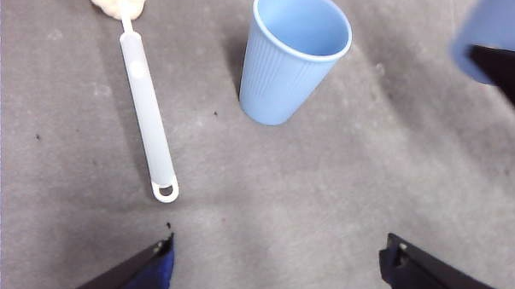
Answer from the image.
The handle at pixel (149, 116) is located 229 mm from the end effector's fingertips.
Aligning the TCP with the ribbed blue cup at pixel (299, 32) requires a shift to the right.
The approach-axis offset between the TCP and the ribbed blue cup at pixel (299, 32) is 260 mm.
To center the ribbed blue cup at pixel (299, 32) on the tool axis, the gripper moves 18 mm right and 65 mm up.
